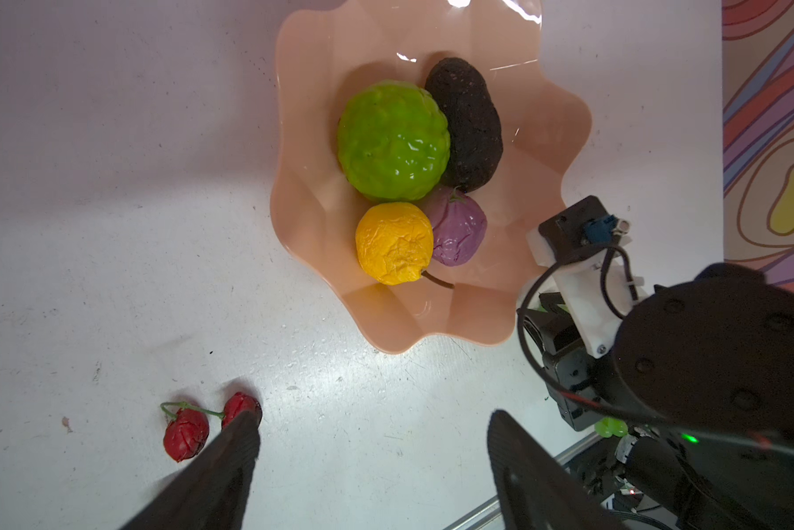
To line up with the gripper, the purple ball at (453,213) should be shifted sideways, as seen in the image, to the left.
Relative to the gripper's fingertips, the more distant of the bumpy lime-green ball at (391,128) and the fruit bowl at (356,45) is the fruit bowl.
The vertical direction in the image that takes the gripper away from the purple ball at (453,213) is down.
Horizontal side of the fingertips where the yellow fruit at (394,240) appears: right
